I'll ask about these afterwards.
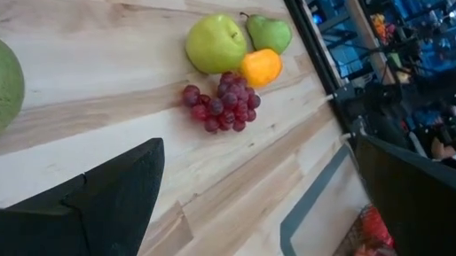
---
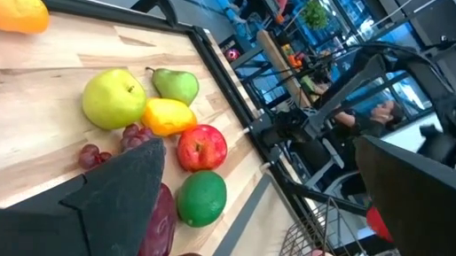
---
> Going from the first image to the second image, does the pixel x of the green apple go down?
yes
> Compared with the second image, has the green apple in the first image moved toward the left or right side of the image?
right
